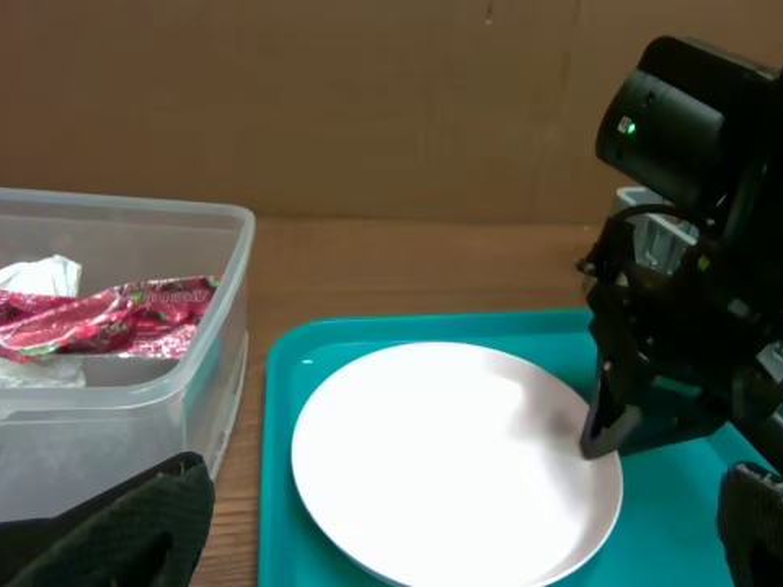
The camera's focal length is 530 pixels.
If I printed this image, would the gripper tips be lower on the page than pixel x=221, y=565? No
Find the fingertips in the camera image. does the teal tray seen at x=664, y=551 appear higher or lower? Lower
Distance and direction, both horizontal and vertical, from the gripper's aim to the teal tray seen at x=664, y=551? Right by 107 millimeters, then down by 178 millimeters
